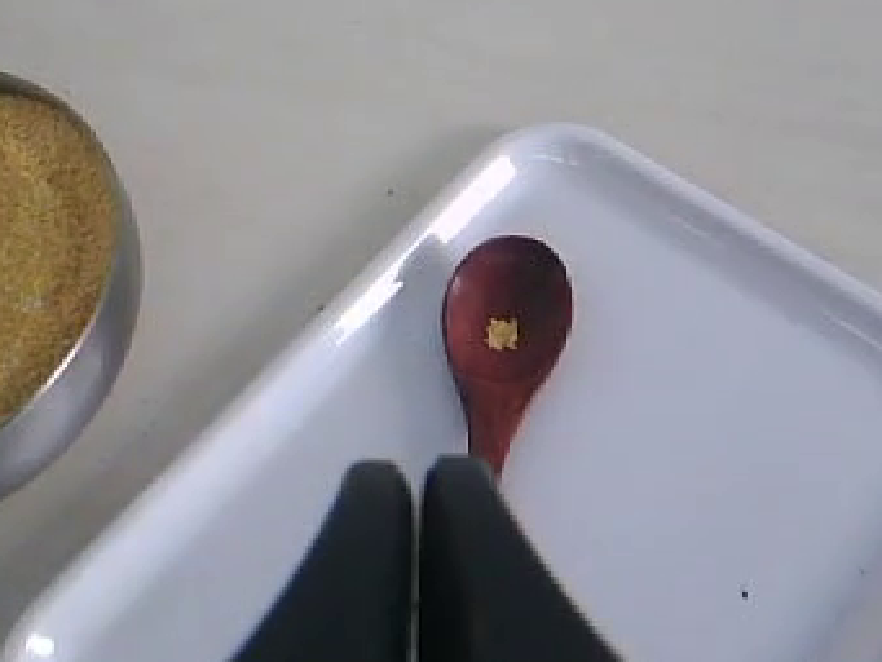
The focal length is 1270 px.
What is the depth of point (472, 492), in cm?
10.8
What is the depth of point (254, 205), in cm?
46.4
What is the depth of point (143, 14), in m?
0.531
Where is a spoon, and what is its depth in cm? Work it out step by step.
Location: (510, 285)
Edge pixels: (443, 322), (547, 374)
Size in the image = √((547 - 443)² + (374 - 322)²) = 116 px
Physical size ≈ 3.8 cm
Depth = focal length × physical size / size in the image = 1270 × 3.8 / 116 = 41.6 cm
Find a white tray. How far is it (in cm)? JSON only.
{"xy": [826, 461], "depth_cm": 38.1}
